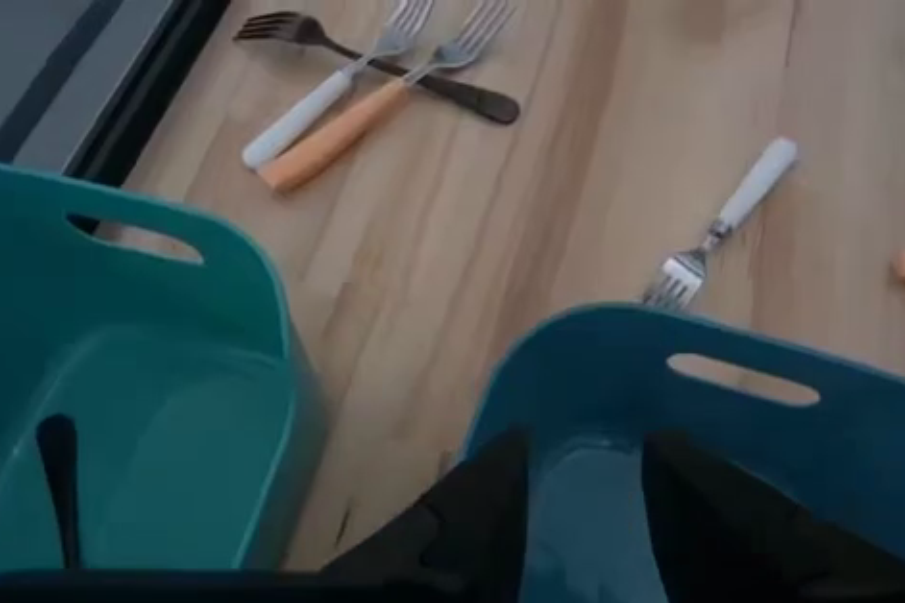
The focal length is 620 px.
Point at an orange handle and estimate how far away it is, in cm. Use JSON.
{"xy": [302, 162], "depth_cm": 38.1}
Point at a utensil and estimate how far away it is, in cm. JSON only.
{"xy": [679, 281], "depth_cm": 36.4}
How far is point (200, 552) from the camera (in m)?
0.30
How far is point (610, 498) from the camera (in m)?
0.32
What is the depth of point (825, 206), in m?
0.39
